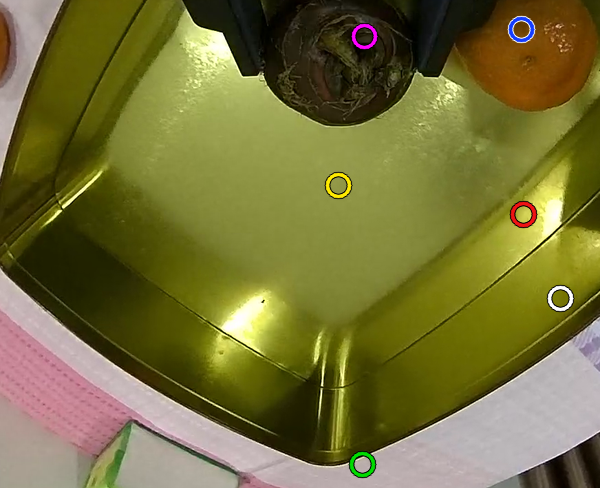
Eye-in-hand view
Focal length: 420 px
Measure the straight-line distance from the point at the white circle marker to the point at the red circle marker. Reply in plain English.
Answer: It's about 37 millimetres.
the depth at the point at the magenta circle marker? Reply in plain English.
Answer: The point at the magenta circle marker sits about 95 millimetres away.
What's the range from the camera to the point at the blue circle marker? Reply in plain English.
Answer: The camera is 84 millimetres from the point at the blue circle marker.
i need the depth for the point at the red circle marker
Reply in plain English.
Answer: Depth: 148 millimetres.
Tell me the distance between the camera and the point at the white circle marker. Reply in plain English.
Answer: Approximately 130 millimetres.
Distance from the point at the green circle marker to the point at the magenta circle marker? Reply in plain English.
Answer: I get 274 millimetres.
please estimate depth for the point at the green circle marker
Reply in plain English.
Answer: About 270 millimetres.
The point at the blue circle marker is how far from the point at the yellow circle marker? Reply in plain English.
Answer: 84 millimetres
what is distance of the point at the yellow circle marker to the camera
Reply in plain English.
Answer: Looks like 151 millimetres.
